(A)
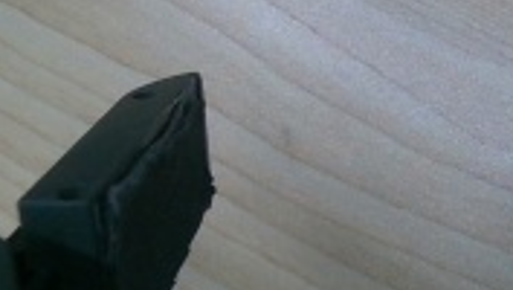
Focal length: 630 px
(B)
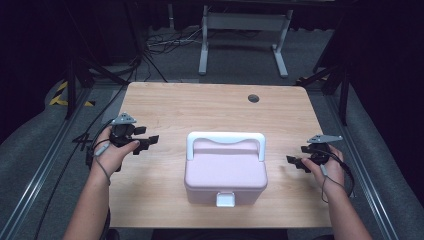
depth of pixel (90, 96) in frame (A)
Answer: 0.146 metres
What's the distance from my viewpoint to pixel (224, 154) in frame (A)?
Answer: 0.135 metres
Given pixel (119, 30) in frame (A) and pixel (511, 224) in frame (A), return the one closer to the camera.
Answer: Pixel (511, 224) in frame (A)
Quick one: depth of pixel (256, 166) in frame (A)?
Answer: 0.132 metres
